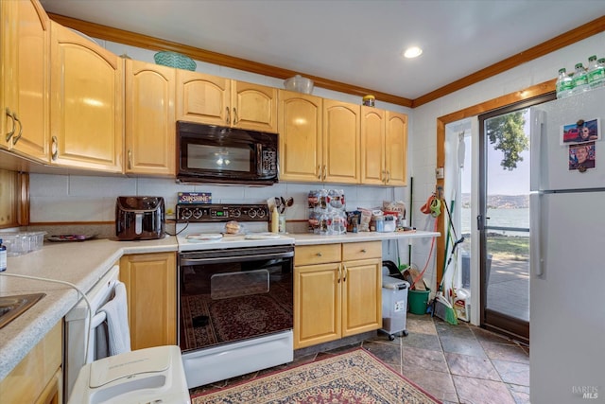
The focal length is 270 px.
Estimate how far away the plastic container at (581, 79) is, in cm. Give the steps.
Edge pixels: (579, 62), (581, 92)
Real span ≈ 16.6 cm
Apparent span = √((581 - 579)² + (92 - 62)²) = 30 px
Depth = focal length · real span / apparent span = 270 · 16.6 / 30 = 149.4 cm
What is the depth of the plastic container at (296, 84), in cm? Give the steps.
Edge pixels: (284, 80), (313, 87)
Real span ≈ 26.2 cm
Apparent span = √((313 - 284)² + (87 - 80)²) = 30 px
Depth = focal length · real span / apparent span = 270 · 26.2 / 30 = 235.8 cm
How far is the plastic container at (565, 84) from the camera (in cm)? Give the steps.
Edge pixels: (563, 67), (563, 96)
Real span ≈ 17.1 cm
Apparent span = 96 - 67 = 29 px
Depth = focal length · real span / apparent span = 270 · 17.1 / 29 = 159.2 cm
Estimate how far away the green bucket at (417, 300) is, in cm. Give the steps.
Edge pixels: (419, 290), (419, 315)
Real span ≈ 26.8 cm
Apparent span = 315 - 290 = 25 px
Depth = focal length · real span / apparent span = 270 · 26.8 / 25 = 289.4 cm
